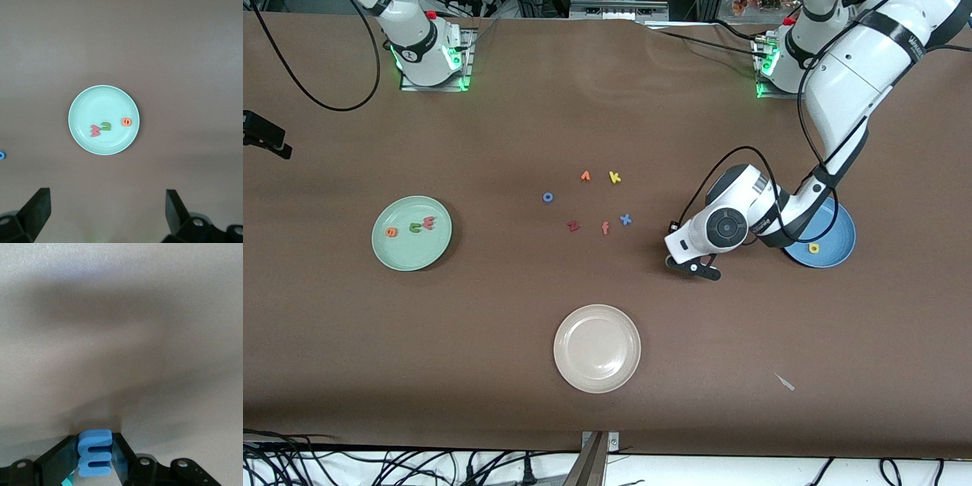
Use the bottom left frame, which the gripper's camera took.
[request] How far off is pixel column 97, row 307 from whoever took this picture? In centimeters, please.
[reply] Pixel column 97, row 307 is at a depth of 11.7 cm.
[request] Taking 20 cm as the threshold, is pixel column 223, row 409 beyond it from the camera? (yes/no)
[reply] No.
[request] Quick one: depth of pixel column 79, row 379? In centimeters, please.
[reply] The camera sees pixel column 79, row 379 at a depth of 13.1 cm.
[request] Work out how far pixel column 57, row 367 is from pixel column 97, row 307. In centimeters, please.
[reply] The distance of pixel column 57, row 367 from pixel column 97, row 307 is about 4.3 cm.
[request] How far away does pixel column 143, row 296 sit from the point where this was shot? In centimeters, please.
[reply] In this image, the depth of pixel column 143, row 296 is roughly 11.9 cm.
